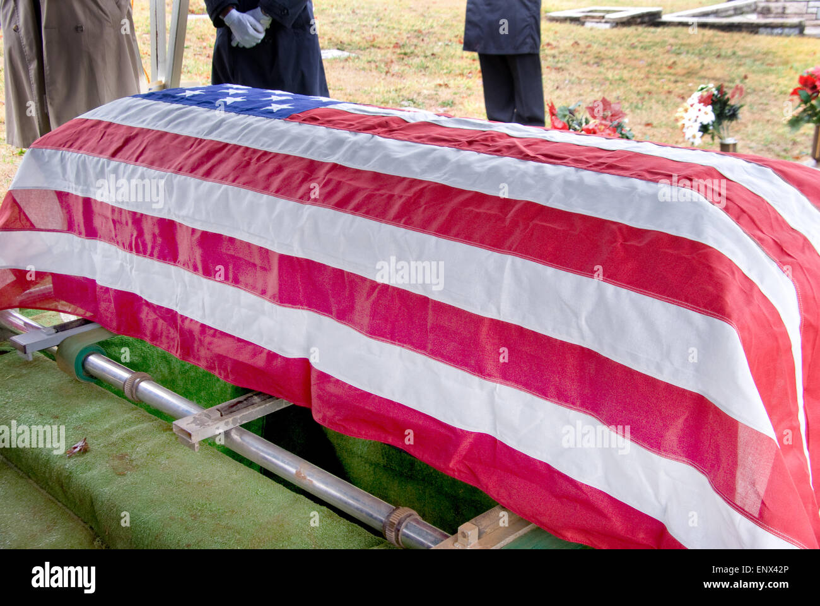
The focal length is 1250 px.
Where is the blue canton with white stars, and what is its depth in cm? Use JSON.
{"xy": [240, 100], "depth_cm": 451.6}
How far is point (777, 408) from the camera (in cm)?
311.6
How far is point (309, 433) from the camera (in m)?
4.275
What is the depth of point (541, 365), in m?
3.258
